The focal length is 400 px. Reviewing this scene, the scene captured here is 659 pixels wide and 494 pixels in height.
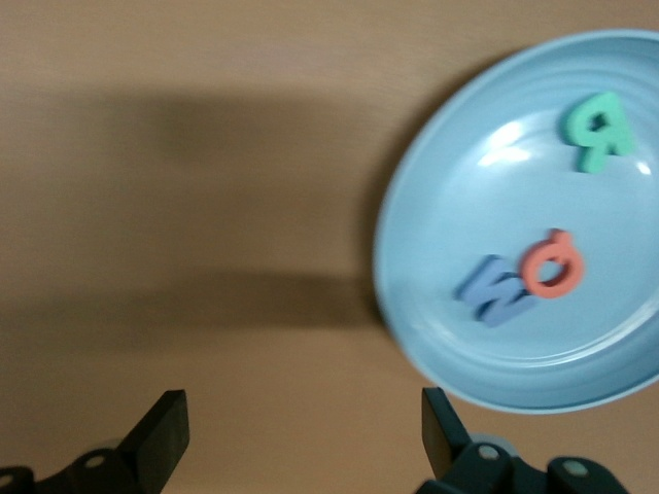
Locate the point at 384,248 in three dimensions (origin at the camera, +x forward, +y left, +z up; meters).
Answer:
(0.194, -0.026, 0.000)

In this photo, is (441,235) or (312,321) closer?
(441,235)

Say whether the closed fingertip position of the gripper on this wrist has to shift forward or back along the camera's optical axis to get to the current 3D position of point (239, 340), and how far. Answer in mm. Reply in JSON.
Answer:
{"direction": "forward", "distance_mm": 71}

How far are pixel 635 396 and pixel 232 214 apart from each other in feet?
0.912

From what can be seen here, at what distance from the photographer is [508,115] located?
0.631ft

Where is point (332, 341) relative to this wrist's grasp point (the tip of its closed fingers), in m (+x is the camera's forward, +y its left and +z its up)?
(0.073, -0.011, 0.005)

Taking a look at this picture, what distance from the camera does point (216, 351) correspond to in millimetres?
237

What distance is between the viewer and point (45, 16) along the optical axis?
0.180 metres

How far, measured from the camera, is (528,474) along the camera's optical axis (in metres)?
0.101

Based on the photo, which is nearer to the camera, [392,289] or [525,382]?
[392,289]

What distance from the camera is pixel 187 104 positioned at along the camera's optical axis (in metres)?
0.193

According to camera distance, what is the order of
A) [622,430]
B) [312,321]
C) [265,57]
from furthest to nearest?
1. [622,430]
2. [312,321]
3. [265,57]

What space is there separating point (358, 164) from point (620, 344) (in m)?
0.186

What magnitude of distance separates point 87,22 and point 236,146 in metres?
0.085

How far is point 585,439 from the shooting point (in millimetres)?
266

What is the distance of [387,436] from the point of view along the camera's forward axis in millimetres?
261

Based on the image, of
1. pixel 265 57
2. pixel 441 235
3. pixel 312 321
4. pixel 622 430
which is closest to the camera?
pixel 265 57

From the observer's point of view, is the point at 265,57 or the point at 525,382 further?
the point at 525,382

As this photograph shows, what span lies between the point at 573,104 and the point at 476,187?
0.060m

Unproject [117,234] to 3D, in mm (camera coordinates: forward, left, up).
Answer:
(213, 115, 8)

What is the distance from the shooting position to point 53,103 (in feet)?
0.628

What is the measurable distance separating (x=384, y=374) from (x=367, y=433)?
4.7 centimetres

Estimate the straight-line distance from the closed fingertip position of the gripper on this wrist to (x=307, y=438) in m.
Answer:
0.116

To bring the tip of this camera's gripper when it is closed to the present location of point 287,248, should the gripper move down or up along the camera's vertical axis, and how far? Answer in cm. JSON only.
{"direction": "up", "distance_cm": 6.0}

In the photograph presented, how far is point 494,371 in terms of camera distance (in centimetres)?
23.3

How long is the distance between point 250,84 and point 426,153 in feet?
0.297

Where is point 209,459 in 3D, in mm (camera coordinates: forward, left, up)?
(263, 81, -140)
